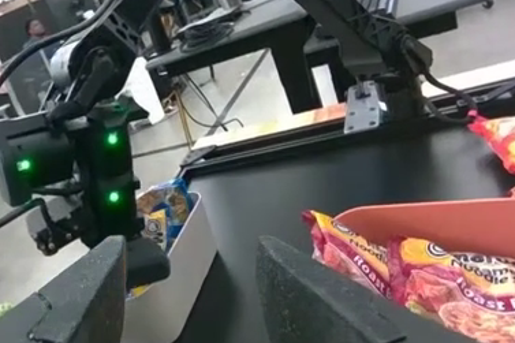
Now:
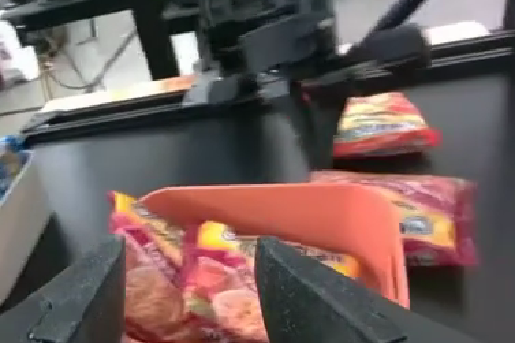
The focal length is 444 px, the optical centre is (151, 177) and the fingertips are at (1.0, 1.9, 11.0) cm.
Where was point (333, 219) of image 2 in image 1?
out of view
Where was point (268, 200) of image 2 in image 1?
[472, 215]
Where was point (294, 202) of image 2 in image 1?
[502, 217]
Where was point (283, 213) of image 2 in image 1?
[491, 229]
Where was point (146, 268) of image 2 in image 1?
[358, 280]
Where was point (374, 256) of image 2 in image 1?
out of view
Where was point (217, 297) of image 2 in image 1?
[442, 308]
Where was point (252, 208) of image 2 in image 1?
[454, 224]
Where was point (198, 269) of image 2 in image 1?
[416, 282]
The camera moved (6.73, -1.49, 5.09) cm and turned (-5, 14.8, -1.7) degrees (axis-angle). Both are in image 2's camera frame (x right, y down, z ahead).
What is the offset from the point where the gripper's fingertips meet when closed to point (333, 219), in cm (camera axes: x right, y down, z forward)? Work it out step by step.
Same point in image 1: out of view, so can't triangulate
Estimated depth ≈ 34.2 cm
Right of the camera = (x − centre x) × depth ÷ focal length = (333 − 151) × 34.2 ÷ 444 = 14.0 cm
Down from the camera = (y − centre y) × depth ÷ focal length = (219 − 177) × 34.2 ÷ 444 = 3.2 cm
From the fingertips = (right, down, depth) − fingertips = (14.0, 3.2, 34.2) − (1.0, 1.9, 11.0) = (13.0, 1.3, 23.2) cm
Would closing now pinch that exact spot? no
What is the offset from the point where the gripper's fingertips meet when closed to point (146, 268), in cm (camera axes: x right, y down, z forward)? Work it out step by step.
Same point in image 1: (358, 280)
Lens distortion: small
With the camera's turn undone = (358, 280) rotated by (5, -14.8, 1.7) degrees = (227, 237)
Shift in x = 227 − 146 = 81 px
Pixels from centre = 227 − 151 = 76 px
Depth = (focal length × move right − pixels from centre × move ahead) ÷ shift = (444 × 6.73 − 76 × 5.09) ÷ 81 = (2988.12 − 386.84) ÷ 81 = 2601.28 ÷ 81 = 32.1 cm
Right of the camera = (x − centre x) × depth ÷ focal length = (146 − 151) × 32.1 ÷ 444 = -0.4 cm
Down from the camera = (y − centre y) × depth ÷ focal length = (268 − 177) × 32.1 ÷ 444 = 6.6 cm
From the fingertips = (right, down, depth) − fingertips = (-0.4, 6.6, 32.1) − (1.0, 1.9, 11.0) = (-1.4, 4.7, 21.1) cm
Would closing now pinch that exact spot? no
